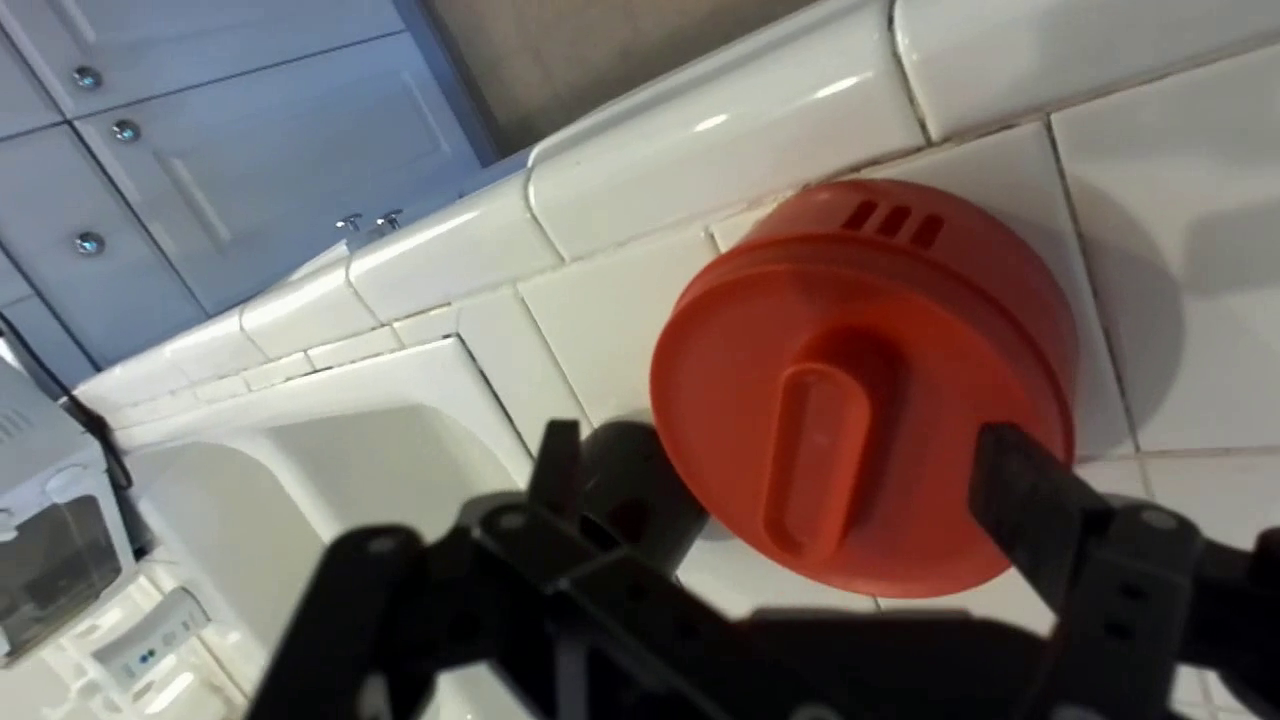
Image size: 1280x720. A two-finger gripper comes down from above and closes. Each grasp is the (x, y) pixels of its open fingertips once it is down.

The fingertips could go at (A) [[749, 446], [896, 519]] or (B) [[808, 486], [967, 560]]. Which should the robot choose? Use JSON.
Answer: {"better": "A", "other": "finger_hits_object"}

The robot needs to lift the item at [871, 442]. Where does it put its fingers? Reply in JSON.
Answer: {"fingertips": [[751, 443], [901, 505]]}

